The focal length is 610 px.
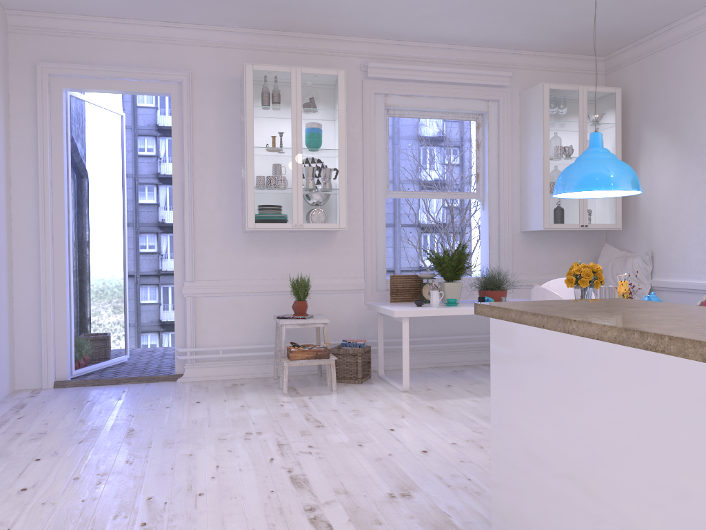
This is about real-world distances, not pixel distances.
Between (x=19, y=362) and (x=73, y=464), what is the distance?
6.97ft

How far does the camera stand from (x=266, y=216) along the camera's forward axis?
485 centimetres

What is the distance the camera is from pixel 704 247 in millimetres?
4893

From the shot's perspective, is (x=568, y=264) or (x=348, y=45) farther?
(x=568, y=264)

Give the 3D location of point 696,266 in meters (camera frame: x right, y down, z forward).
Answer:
(2.80, 0.01, 4.99)

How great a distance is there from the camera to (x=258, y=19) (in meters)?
4.92

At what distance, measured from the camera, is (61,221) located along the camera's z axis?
16.1ft

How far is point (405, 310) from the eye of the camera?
449cm

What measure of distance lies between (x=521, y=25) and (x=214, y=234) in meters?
3.11

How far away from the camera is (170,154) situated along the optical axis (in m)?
8.25

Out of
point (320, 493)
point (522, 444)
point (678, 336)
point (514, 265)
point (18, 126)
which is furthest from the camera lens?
point (514, 265)

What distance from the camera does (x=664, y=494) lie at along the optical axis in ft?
4.61

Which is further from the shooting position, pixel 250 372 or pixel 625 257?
pixel 625 257

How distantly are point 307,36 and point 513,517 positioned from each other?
4.33m

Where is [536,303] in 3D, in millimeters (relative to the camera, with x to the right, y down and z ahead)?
(679, 145, 2269)

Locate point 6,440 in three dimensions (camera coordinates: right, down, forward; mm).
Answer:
(-1963, 994, 3465)

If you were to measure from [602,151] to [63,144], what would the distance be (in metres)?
4.05

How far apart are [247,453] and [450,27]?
12.5 feet

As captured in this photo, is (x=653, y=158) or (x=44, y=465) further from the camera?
(x=653, y=158)

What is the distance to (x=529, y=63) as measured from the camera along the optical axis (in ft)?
19.1

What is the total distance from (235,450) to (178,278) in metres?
2.24

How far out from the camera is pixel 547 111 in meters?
5.45

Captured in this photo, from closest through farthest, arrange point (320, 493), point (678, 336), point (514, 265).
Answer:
point (678, 336) → point (320, 493) → point (514, 265)
